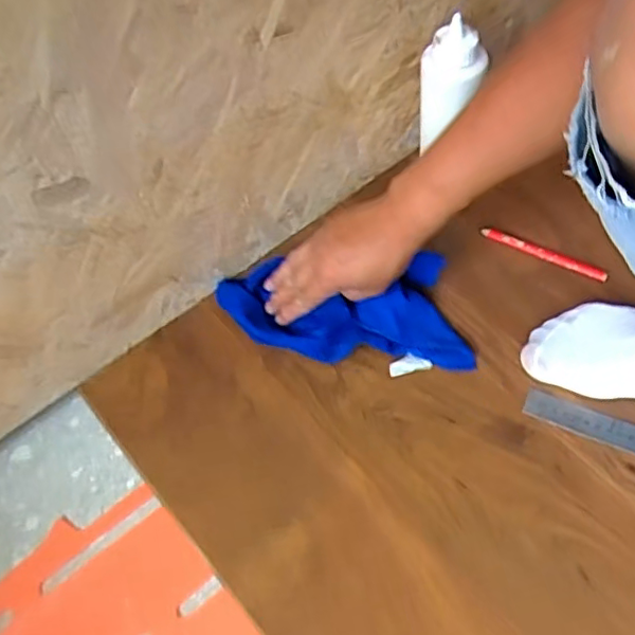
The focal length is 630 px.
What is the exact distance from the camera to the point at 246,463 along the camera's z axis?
1.870ft

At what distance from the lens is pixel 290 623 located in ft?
1.601

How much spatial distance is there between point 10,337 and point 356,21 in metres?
0.403

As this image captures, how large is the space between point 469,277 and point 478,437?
7.08 inches

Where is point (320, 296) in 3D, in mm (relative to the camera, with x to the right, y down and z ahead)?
(4, -18, 598)

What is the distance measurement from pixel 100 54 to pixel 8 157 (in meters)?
0.094

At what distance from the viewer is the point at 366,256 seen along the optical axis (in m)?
0.563

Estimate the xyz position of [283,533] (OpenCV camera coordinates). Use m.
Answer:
(-0.029, 0.187, 0.533)

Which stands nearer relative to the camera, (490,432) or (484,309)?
(490,432)

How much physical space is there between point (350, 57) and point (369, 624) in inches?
19.60

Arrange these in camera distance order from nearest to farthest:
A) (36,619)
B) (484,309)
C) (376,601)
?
(376,601), (36,619), (484,309)

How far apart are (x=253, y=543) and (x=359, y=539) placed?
0.295ft

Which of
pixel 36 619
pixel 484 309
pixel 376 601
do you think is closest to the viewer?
pixel 376 601

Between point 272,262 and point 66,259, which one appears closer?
point 66,259

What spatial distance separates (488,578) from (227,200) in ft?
1.358

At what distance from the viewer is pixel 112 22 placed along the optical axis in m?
0.451

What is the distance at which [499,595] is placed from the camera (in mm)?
489

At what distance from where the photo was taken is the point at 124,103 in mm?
492

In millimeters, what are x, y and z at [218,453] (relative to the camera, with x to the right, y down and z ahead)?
(-88, 125, 575)

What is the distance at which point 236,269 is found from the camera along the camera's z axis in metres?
0.685

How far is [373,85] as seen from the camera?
640 mm

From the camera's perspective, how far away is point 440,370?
0.602 metres

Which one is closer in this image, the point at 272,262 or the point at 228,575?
the point at 228,575
